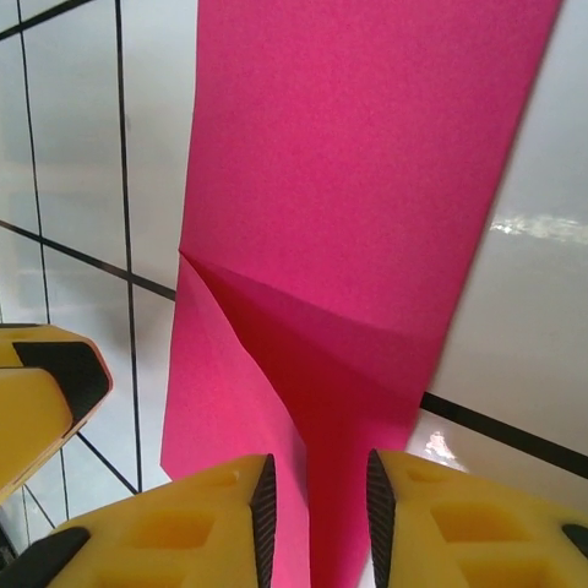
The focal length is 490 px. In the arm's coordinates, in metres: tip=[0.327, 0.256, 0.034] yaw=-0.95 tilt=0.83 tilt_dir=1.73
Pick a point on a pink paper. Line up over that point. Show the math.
Pink paper: at (354, 123)
Where the gripper would land: (386, 444)
Gap right in the image ≈ -0.006 m
Gap up in the image ≈ 0.069 m
Image right, in the arm's axes = (cos(yaw), sin(yaw)) = (cos(-0.95), sin(-0.95)) = (0.582, -0.813)
Image up, in the arm's axes = (-sin(yaw), cos(yaw)) = (0.813, 0.582)
Move = gap right * image right + gap up * image up = -0.006 * (0.582, -0.813) + 0.069 * (0.813, 0.582) = (0.053, 0.045) m
Target = tip + move = (0.327, 0.256) + (0.053, 0.045) = (0.380, 0.301) m
Length of the move = sqrt(0.053^2 + 0.045^2) = 0.070 m
Lined up before the move (within 0.02 m)? 0.070 >= 0.02, so no
